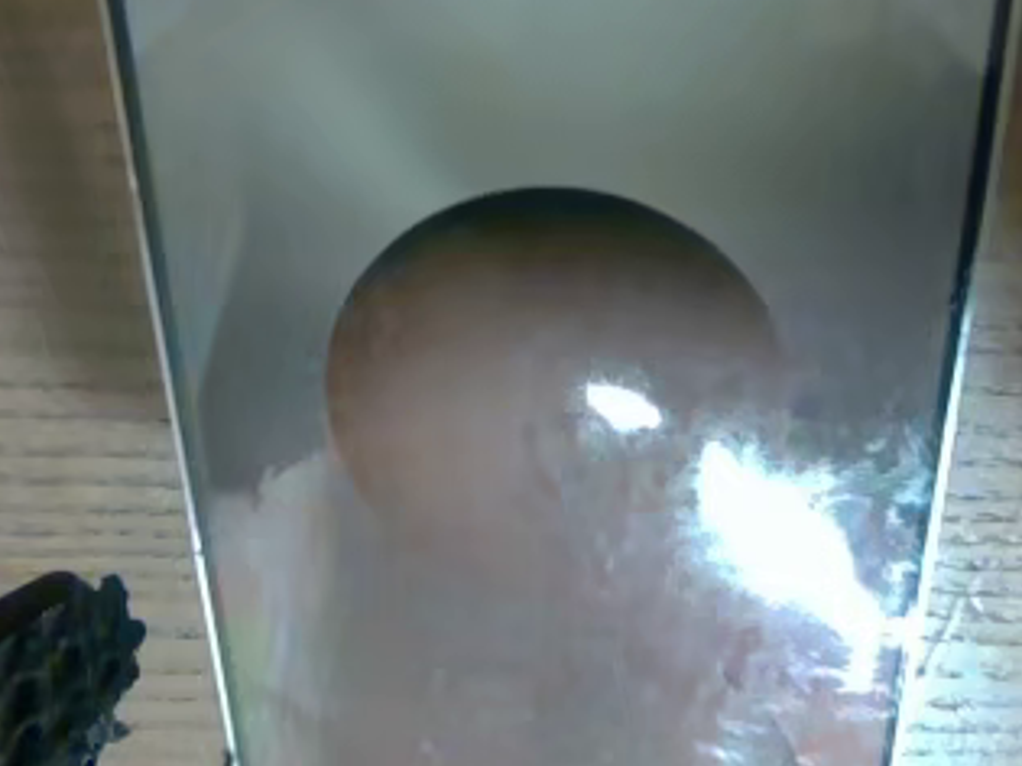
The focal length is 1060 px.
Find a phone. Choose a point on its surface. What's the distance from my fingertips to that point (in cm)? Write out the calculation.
Where the fingertips would meet: pixel (611, 640), depth ≈ 9.5 cm
Phone: pixel (566, 98), depth ≈ 9.3 cm
Forward = object depth − fingertip depth = 9.3 − 9.5 = -0.2 cm
Right of the fingertips ≈ -0.4 cm
Down from the fingertips ≈ -4.8 cm
Distance = √(forward² + right² + down²) = √((-0.2)² + (-0.4)² + (-4.8)²) = 4.8 cm
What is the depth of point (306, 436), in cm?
10.6
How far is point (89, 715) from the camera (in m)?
0.096
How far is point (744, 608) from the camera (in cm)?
11.3
